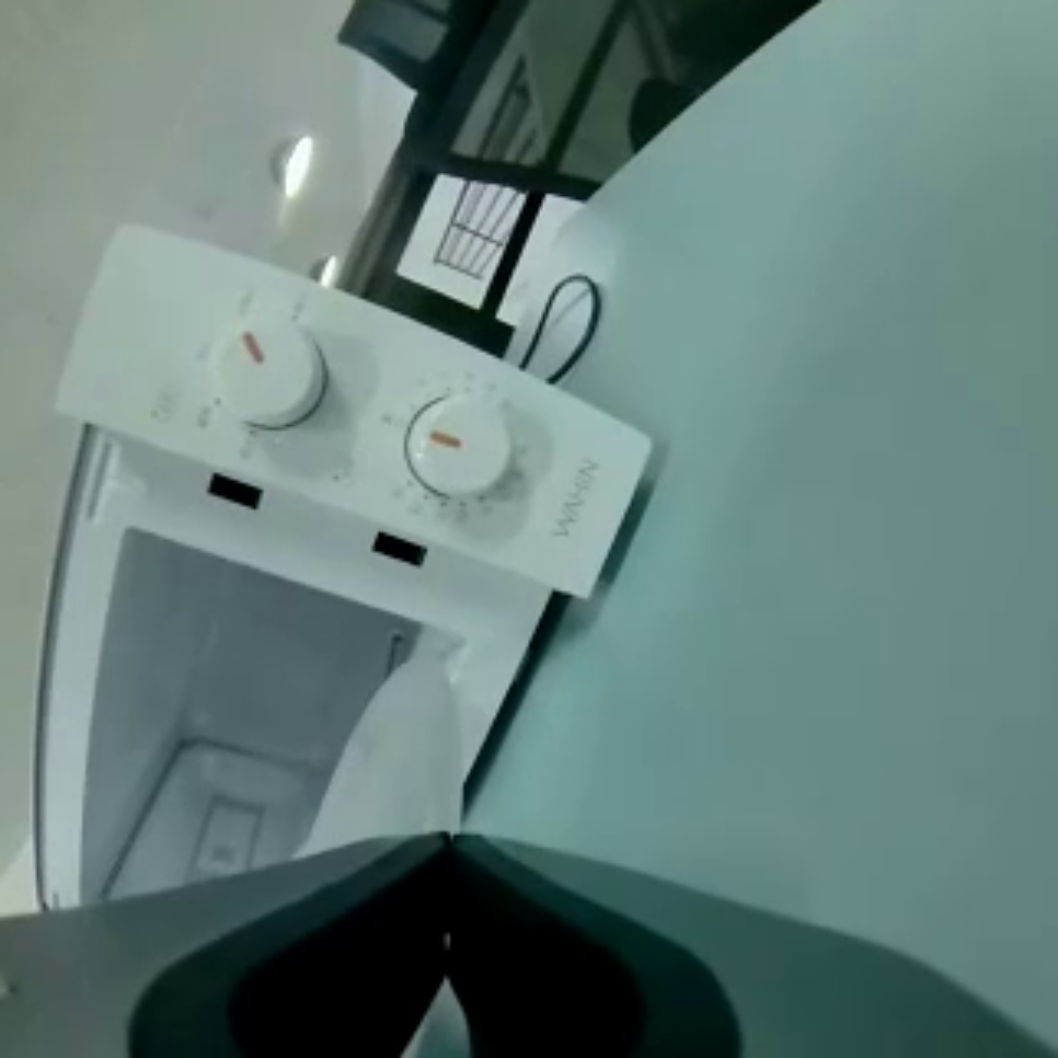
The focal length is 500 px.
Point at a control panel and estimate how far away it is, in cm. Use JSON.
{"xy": [366, 409], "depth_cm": 19.6}
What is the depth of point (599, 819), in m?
0.208
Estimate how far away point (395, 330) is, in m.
0.190
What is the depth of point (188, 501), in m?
0.222
